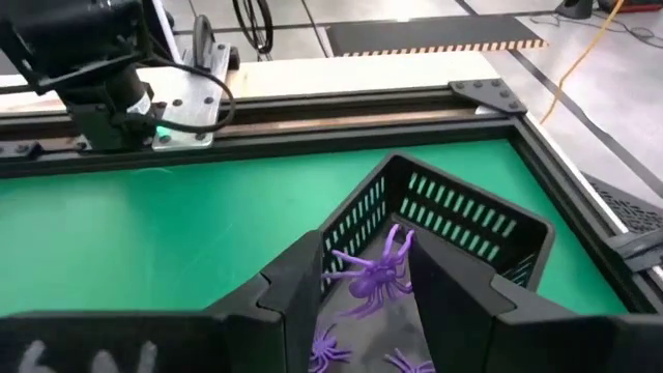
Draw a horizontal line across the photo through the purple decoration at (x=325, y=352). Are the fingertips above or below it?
above
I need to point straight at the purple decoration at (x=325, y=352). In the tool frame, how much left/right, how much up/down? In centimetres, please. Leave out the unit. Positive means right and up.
-1.5, -10.2
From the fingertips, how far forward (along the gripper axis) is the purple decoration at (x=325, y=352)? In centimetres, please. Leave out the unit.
5.3
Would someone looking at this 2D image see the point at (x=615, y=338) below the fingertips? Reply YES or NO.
YES
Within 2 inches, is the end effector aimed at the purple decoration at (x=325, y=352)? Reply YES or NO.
NO
